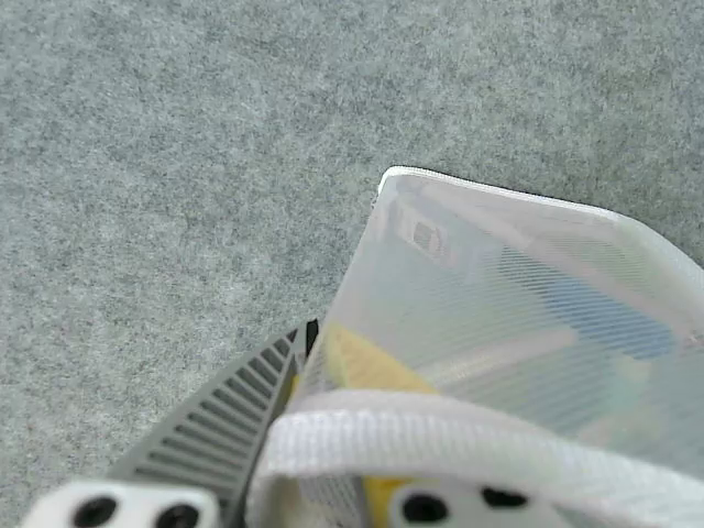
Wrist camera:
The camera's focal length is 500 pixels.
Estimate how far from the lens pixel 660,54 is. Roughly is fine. 244 mm
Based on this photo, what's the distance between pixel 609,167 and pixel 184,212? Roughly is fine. 209 mm
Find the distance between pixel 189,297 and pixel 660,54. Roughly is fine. 257 mm
